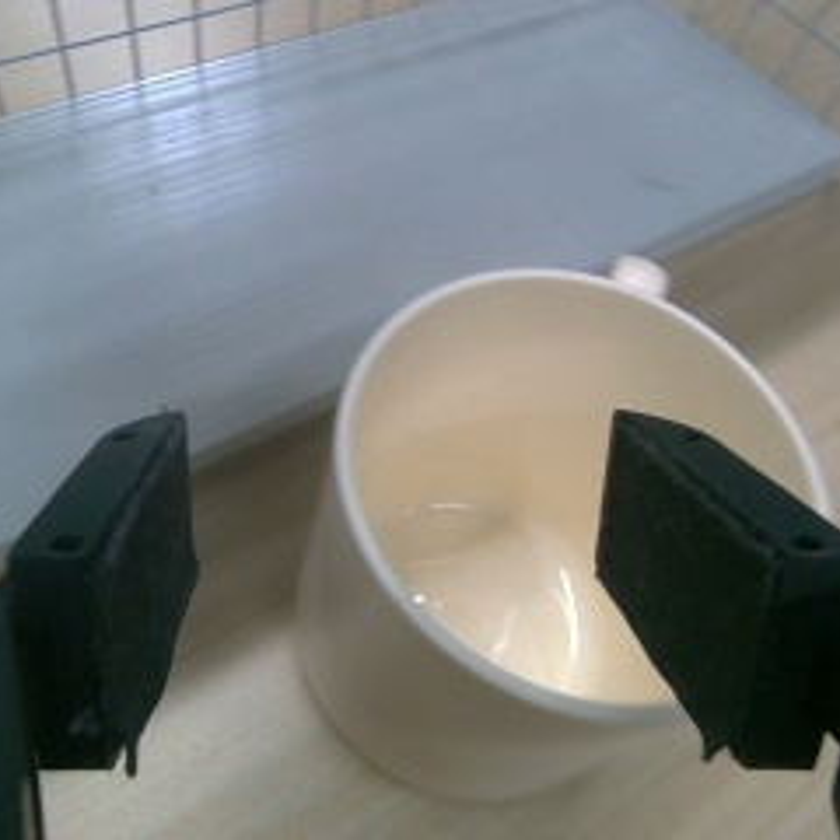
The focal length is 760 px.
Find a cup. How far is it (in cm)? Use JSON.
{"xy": [484, 680], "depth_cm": 10.5}
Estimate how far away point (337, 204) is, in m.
0.26
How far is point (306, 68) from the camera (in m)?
0.29
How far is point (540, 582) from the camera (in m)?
0.21
